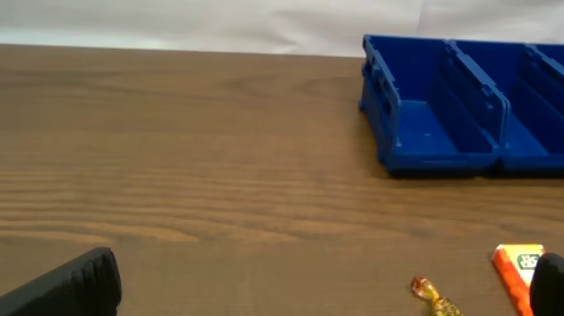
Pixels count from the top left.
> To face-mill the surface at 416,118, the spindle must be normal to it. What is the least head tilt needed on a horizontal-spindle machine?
89°
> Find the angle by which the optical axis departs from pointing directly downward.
53°
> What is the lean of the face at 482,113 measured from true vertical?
5°
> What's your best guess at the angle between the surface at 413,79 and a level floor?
86°
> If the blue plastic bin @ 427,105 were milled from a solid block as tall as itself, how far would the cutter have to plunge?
7.8 cm
